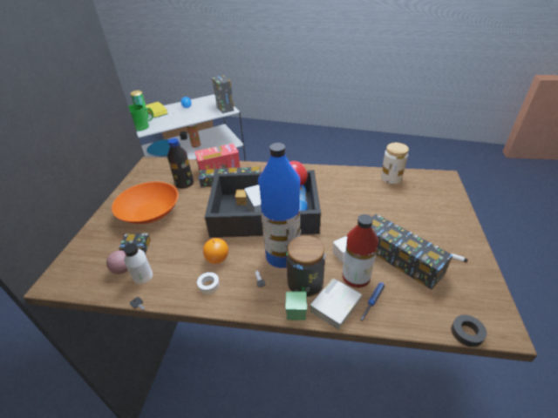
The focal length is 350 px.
Which is at less depth: the jar located at (x=394, y=163) or the spot at (x=404, y=251)? the spot at (x=404, y=251)
How far apart are the spot at (x=316, y=225) and the bottle located at (x=137, y=264) in real space, point to point? 0.447 meters
Please report the distance between the lens and the box located at (x=218, y=158). 1.129 meters
Which is nearer in depth, the spot at (x=180, y=255) or the spot at (x=316, y=356)? the spot at (x=180, y=255)
Check if the bowl located at (x=145, y=202) is closer to camera than the bottle located at (x=137, y=264). nope
what is distance of the spot at (x=315, y=214) to the camera 0.883 meters
